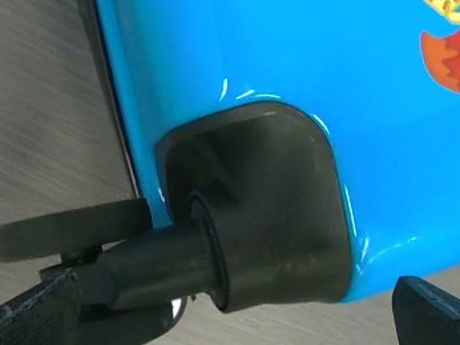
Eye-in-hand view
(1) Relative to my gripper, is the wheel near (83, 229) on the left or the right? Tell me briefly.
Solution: Relative to the end effector, the wheel near (83, 229) falls on the left.
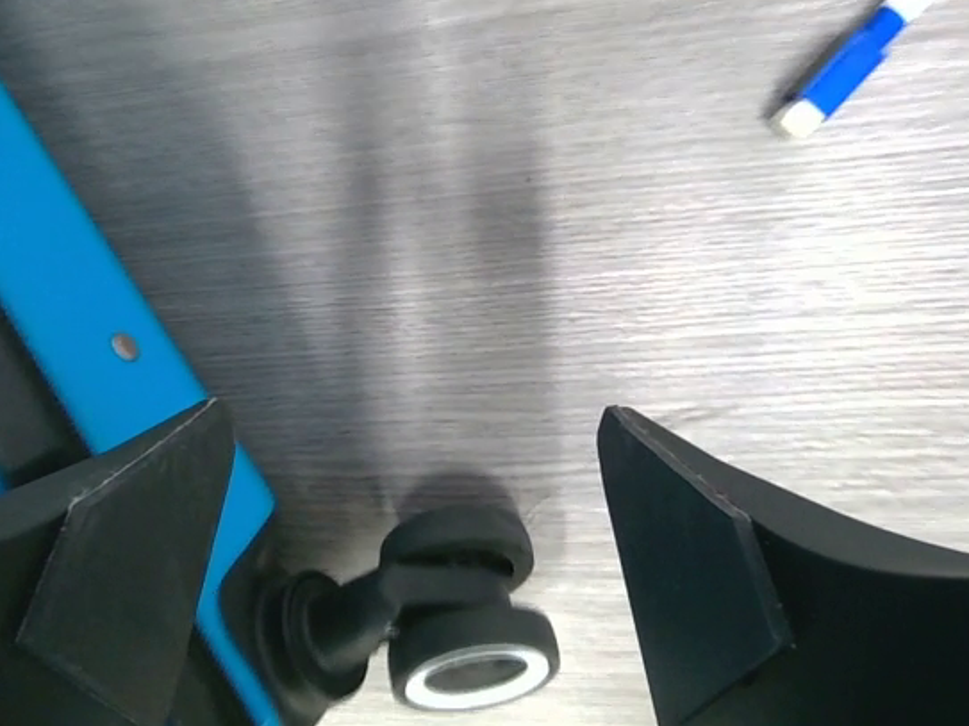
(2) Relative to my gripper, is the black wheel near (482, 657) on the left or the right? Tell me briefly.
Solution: Relative to the end effector, the black wheel near (482, 657) falls on the right.
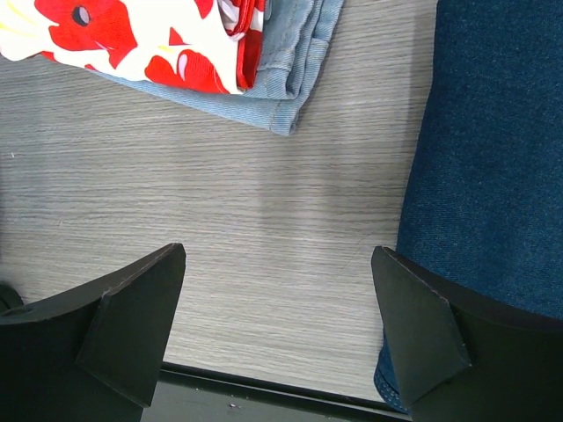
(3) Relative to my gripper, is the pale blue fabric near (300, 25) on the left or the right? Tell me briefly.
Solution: Relative to the end effector, the pale blue fabric near (300, 25) falls on the right.
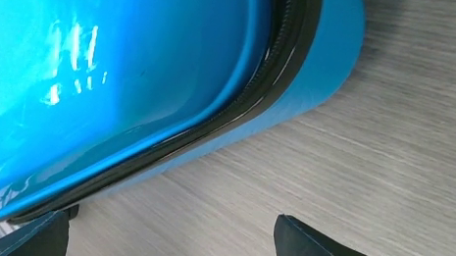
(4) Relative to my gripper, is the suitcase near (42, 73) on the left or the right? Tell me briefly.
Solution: Relative to the end effector, the suitcase near (42, 73) falls on the left.
